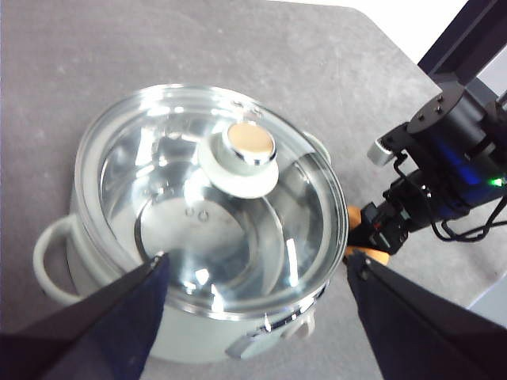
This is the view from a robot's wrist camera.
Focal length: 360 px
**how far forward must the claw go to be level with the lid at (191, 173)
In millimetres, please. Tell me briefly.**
It's 284 millimetres.

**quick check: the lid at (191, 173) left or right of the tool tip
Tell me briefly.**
That's left.

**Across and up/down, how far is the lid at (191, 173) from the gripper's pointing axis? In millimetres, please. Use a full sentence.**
It's 79 millimetres left and 56 millimetres down in the gripper's frame.

